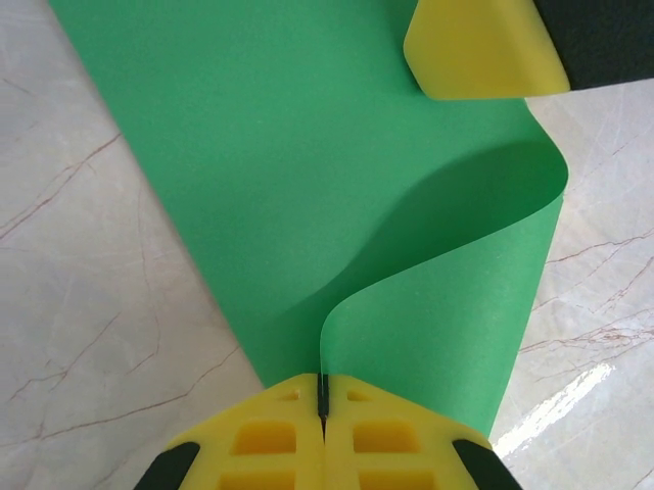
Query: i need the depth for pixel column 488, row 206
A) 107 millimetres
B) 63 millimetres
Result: A)
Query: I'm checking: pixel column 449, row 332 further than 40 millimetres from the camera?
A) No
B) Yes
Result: B)
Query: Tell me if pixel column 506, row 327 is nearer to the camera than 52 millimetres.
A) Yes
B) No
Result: B)
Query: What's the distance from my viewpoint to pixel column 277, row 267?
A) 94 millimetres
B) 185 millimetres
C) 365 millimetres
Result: A)
